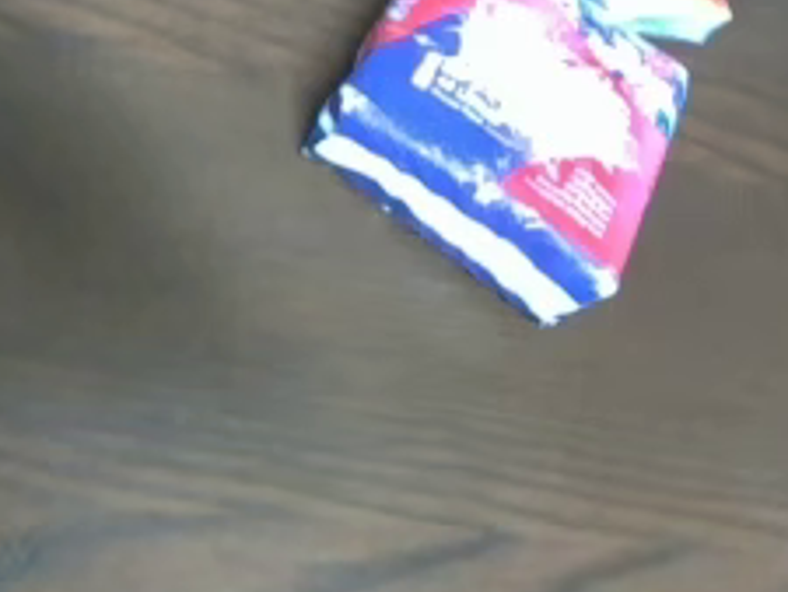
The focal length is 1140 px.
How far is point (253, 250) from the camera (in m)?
0.452
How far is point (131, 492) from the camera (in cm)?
40.4
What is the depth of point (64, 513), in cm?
39.3
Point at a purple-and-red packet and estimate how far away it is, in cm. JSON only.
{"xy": [502, 106], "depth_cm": 46.4}
